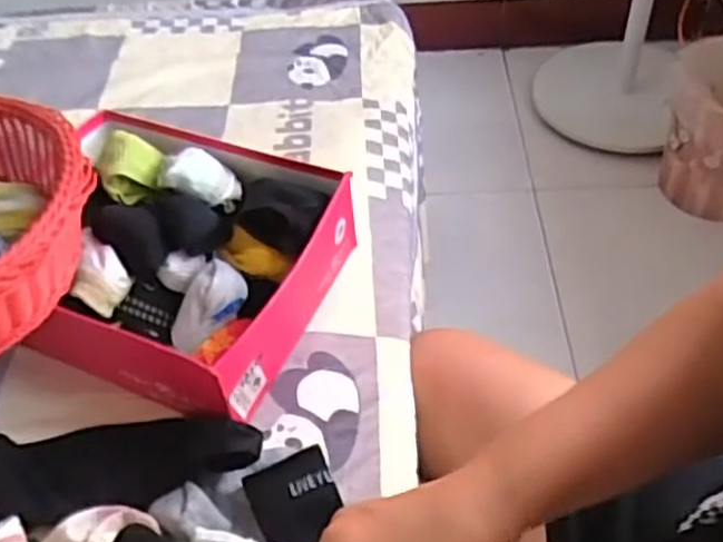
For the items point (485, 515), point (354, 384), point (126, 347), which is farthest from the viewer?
point (354, 384)

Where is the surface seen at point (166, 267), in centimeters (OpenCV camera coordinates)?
(-18.2, -0.4, 72.2)

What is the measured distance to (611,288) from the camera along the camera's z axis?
4.939 feet

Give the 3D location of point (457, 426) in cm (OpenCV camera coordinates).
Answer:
(8.6, 14.0, 72.2)

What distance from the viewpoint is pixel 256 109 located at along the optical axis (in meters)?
0.981

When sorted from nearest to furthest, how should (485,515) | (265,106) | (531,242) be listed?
1. (485,515)
2. (265,106)
3. (531,242)

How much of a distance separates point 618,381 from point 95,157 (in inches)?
22.86

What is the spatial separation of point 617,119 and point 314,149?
0.881 m

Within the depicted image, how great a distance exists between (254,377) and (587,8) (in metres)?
1.407

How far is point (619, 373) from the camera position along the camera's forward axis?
1.335ft

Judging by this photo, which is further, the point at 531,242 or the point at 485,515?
the point at 531,242

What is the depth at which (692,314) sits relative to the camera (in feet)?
1.378

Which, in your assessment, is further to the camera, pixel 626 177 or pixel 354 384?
pixel 626 177

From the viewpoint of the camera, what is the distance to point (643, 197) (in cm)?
151.7

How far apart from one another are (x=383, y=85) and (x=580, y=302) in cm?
69.2

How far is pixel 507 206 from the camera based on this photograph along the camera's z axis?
149.8 cm

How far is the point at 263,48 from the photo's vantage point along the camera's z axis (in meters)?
1.083

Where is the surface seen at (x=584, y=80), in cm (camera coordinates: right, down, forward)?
(46.4, -39.9, 163.0)

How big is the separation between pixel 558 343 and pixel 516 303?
0.349 ft

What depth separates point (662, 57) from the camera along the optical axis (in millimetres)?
1591

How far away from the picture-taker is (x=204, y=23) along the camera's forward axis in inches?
44.92

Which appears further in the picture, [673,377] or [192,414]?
[192,414]
